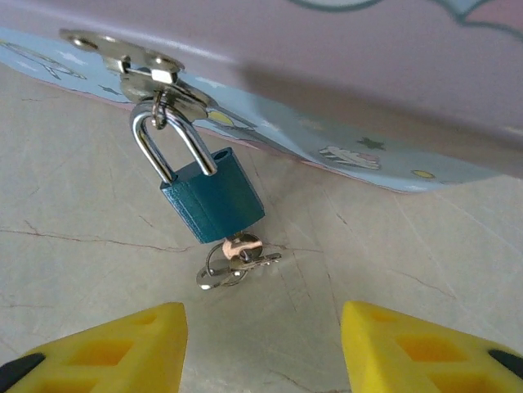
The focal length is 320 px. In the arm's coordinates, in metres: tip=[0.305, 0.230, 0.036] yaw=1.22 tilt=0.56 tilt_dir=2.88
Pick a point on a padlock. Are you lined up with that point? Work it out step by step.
Padlock: at (211, 192)
Where the gripper would land: (266, 301)
Gap right in the image ≈ -0.014 m
Gap up in the image ≈ 0.036 m
Image right, in the arm's axes = (cos(yaw), sin(yaw)) = (cos(1.22), sin(1.22)) = (0.344, 0.939)
Image up, in the arm's axes = (-sin(yaw), cos(yaw)) = (-0.939, 0.344)
Move = gap right × image right + gap up × image up = -0.014 × (0.344, 0.939) + 0.036 × (-0.939, 0.344) = (-0.039, -0.001) m
Goal = tip + move = (0.305, 0.230) + (-0.039, -0.001) = (0.266, 0.229) m
Distance to move = √((-0.039)² + (-0.001)²) = 0.039 m
Lined up (within 0.02 m)? 0.039 ≥ 0.02, so no
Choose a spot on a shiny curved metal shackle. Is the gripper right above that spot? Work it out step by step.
Shiny curved metal shackle: at (142, 110)
Where the gripper would land: (266, 301)
Gap right in the image ≈ -0.029 m
Gap up in the image ≈ 0.055 m
Image right, in the arm's axes = (cos(yaw), sin(yaw)) = (cos(1.22), sin(1.22)) = (0.344, 0.939)
Image up, in the arm's axes = (-sin(yaw), cos(yaw)) = (-0.939, 0.344)
Move = gap right × image right + gap up × image up = -0.029 × (0.344, 0.939) + 0.055 × (-0.939, 0.344) = (-0.062, -0.008) m
Goal = tip + move = (0.305, 0.230) + (-0.062, -0.008) = (0.243, 0.222) m
Distance to move = √((-0.062)² + (-0.008)²) = 0.063 m
Lined up (within 0.02 m)? 0.063 ≥ 0.02, so no
